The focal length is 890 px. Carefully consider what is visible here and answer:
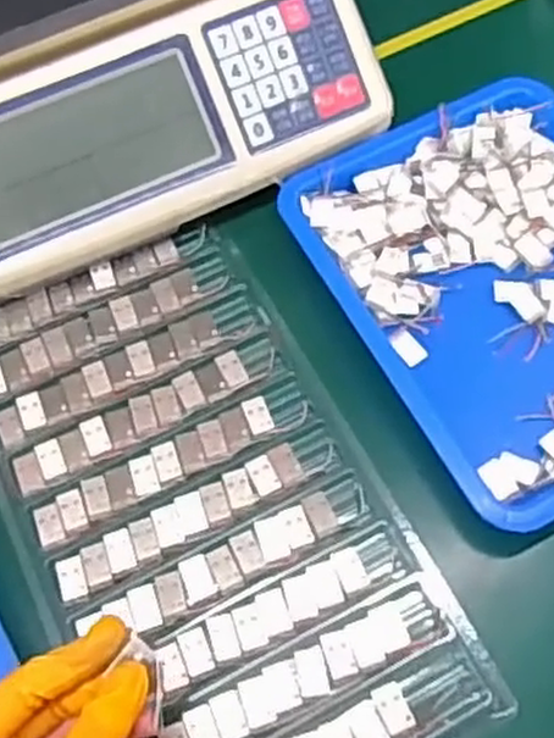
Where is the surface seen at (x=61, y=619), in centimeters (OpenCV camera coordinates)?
(-9.8, 11.2, 40.9)

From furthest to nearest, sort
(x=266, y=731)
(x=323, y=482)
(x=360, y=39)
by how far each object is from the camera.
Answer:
(x=360, y=39) → (x=323, y=482) → (x=266, y=731)

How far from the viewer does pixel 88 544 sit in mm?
421

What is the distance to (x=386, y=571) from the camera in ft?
1.359

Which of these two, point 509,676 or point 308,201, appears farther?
point 308,201

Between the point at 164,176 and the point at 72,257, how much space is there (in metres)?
0.065

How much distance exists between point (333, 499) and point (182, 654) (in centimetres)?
9.7

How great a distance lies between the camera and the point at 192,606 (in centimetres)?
41.0

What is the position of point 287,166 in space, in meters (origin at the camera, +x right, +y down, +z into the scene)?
(0.006, -0.111, 0.478)

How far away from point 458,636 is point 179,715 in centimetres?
12.3

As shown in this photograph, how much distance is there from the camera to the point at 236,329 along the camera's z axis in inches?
18.32

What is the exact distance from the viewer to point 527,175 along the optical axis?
1.601 feet

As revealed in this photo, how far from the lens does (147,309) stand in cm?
46.9

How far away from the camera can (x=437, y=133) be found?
0.491 meters

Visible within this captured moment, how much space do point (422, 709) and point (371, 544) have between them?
69 mm

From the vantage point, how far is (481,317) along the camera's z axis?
463mm

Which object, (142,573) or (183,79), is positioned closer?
(142,573)

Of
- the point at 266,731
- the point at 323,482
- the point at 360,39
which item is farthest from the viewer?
the point at 360,39

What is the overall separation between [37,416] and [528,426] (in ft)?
0.794

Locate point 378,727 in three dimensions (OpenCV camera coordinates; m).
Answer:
(0.041, 0.146, 0.387)

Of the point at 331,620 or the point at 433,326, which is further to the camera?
the point at 433,326

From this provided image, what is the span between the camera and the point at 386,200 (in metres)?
0.483
